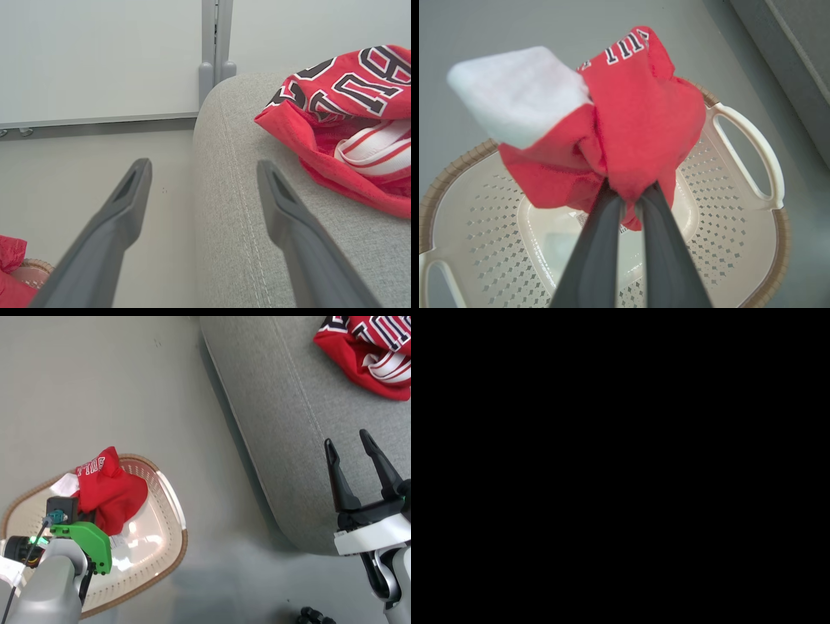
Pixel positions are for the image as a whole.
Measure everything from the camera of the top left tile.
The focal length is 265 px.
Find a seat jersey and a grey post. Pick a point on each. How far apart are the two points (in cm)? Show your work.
Seat jersey: pixel (389, 113), depth: about 19.0 cm
Grey post: pixel (209, 31), depth: about 68.0 cm
Offset in the image plane: about 28.7 cm
Depth offset = 68.0 - 19.0 = 49.0 cm
Total distance = sqrt(offset in the image plane^2 + depth offset^2) = sqrt(28.7^2 + 49.0^2) = 56.8 cm
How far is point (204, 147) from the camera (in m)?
0.370
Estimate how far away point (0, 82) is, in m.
0.715
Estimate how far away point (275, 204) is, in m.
0.084
